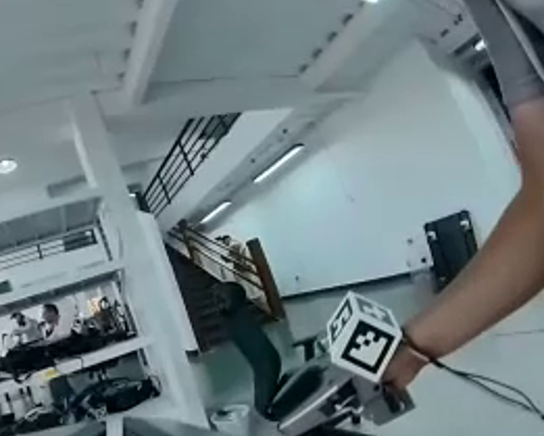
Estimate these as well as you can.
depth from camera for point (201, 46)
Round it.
Estimated at 105 in.
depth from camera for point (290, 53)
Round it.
Estimated at 137 in.
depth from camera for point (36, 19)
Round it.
Estimated at 57 in.
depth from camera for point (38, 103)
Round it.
Estimated at 81 in.
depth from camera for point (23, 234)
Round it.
Estimated at 64 in.
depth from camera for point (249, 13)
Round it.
Estimated at 101 in.
